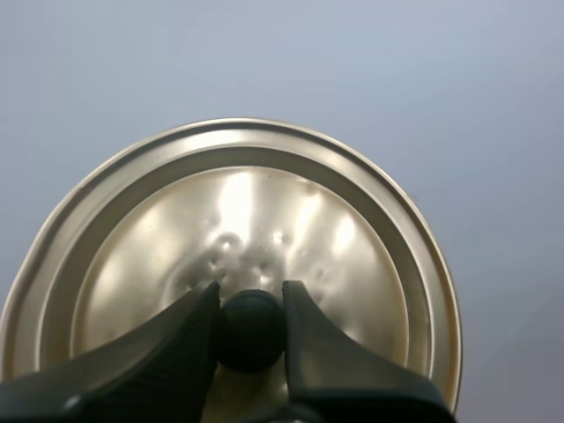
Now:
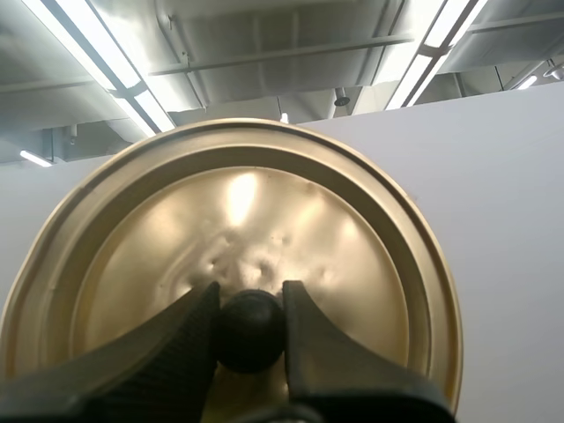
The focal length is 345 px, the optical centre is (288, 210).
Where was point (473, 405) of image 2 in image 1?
[461, 222]
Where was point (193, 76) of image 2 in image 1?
out of view
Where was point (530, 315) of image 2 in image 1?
[541, 117]
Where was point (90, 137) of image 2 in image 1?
out of view
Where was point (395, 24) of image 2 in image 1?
out of view
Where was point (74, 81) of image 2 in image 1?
out of view
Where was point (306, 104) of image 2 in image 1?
out of view
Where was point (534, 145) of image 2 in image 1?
out of view
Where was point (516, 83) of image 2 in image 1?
out of view
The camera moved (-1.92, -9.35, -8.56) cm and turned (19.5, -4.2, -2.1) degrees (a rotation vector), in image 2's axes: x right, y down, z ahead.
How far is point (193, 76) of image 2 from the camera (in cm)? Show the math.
Match in image 1: out of view, so can't triangulate
Depth by eye ≈ 124.6 cm
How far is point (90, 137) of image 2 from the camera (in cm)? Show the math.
Match in image 1: out of view, so can't triangulate
Depth by eye ≈ 196.0 cm
